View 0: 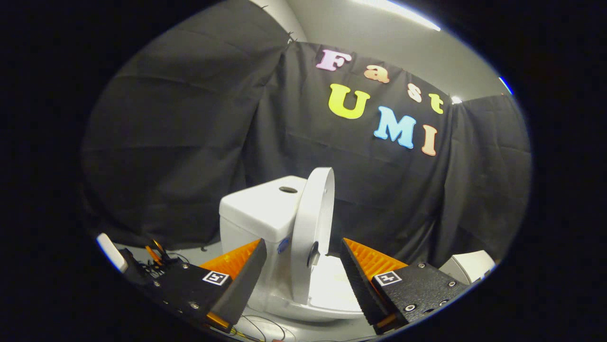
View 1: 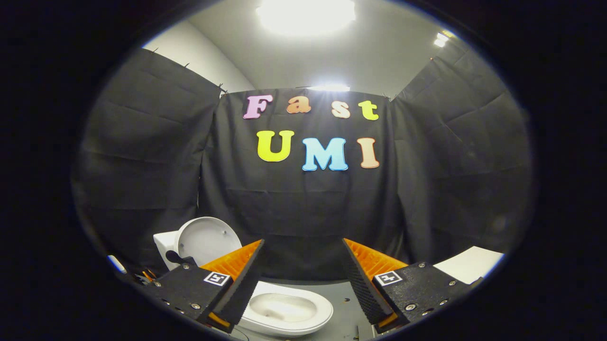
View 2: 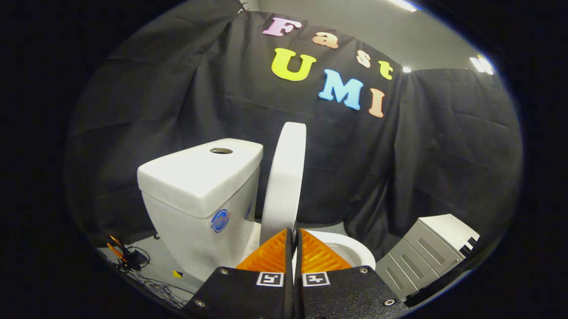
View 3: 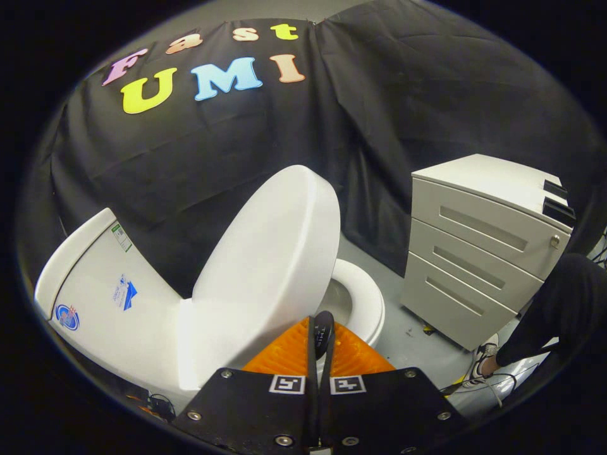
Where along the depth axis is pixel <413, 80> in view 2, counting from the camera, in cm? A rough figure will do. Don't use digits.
one hundred three centimetres
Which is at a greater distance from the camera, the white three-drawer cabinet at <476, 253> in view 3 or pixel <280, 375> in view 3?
the white three-drawer cabinet at <476, 253> in view 3
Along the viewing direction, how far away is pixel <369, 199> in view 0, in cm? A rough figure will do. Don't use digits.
one hundred five centimetres
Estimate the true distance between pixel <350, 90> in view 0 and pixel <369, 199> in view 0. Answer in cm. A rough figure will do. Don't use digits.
ninety-nine centimetres
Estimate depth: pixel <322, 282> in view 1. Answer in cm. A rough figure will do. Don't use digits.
ninety-five centimetres
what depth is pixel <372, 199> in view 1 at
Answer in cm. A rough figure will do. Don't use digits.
one hundred ten centimetres
